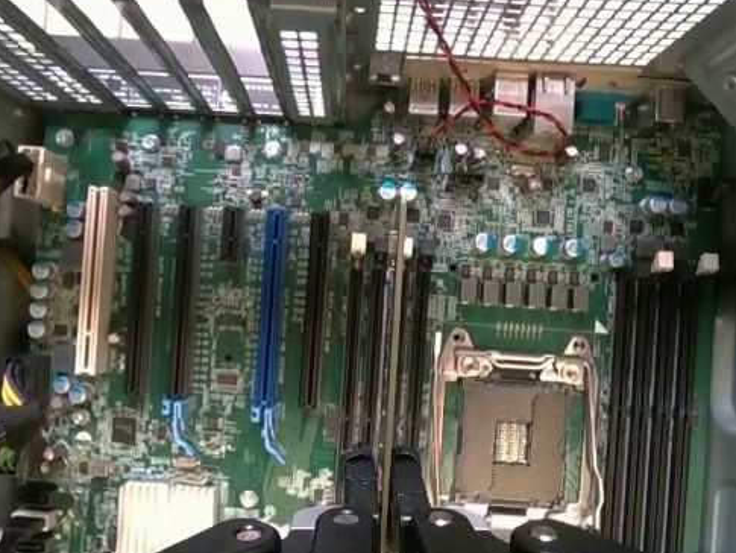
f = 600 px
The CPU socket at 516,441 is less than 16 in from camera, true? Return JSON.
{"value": true}
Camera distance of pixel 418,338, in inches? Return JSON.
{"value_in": 10.9}
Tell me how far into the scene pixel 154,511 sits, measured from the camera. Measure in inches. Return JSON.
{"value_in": 10.3}
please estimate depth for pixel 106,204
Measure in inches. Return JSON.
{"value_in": 10.4}
